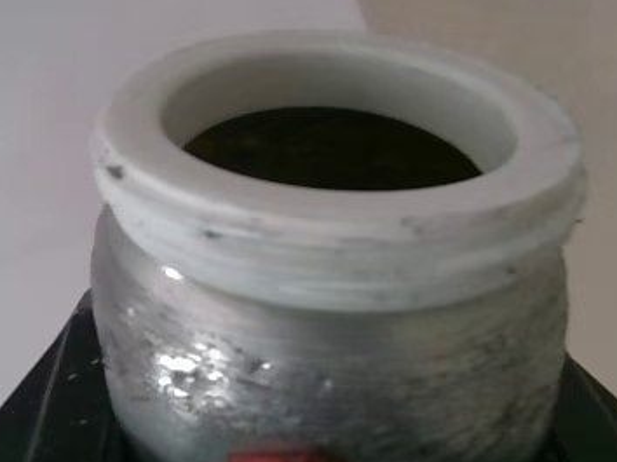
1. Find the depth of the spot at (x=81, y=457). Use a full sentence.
Relative to the camera, the spot at (x=81, y=457) sits at a depth of 5.8 centimetres.
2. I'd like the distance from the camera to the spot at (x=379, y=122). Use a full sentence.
From where the picture was taken, the spot at (x=379, y=122) is about 7.1 centimetres away.
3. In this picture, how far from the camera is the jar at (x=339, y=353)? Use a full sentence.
The jar at (x=339, y=353) appears at a camera distance of 5.4 centimetres.
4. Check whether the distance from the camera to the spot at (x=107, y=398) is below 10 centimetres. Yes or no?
yes
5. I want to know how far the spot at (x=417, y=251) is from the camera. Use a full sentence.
The spot at (x=417, y=251) lies at roughly 5.2 centimetres from the camera.
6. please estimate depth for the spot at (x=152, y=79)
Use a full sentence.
From where the picture was taken, the spot at (x=152, y=79) is about 6.2 centimetres away.
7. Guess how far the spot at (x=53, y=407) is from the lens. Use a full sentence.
The z-distance from the camera to the spot at (x=53, y=407) is 6.3 centimetres.
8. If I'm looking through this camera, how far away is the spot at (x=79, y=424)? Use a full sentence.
The camera sees the spot at (x=79, y=424) at a depth of 6.1 centimetres.
